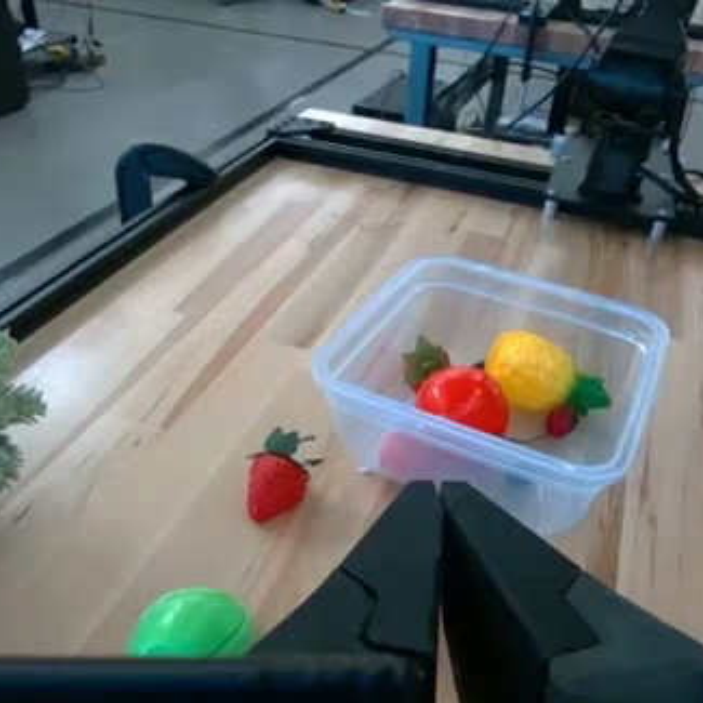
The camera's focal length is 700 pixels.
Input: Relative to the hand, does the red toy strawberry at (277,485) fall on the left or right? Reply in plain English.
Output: Going by the photo, left.
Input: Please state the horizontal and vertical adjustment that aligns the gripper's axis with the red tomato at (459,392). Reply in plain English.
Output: Aligning the claw with the red tomato at (459,392) in the end effector's frame takes 2.9 cm to the right and 7.6 cm down.
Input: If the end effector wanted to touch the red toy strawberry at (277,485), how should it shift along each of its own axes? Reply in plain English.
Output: Go 6.7 cm to the left, 11.2 cm down and 22.8 cm forward.
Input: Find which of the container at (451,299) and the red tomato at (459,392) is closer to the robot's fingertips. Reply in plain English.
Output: The red tomato — that one's closer.
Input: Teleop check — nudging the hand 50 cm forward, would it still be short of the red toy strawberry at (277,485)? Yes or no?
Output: no
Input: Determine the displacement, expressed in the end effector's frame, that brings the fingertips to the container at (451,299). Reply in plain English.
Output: In the gripper frame, the offset from the fingertips to the container at (451,299) is 3.3 cm to the right, 4.7 cm down and 37.8 cm forward.
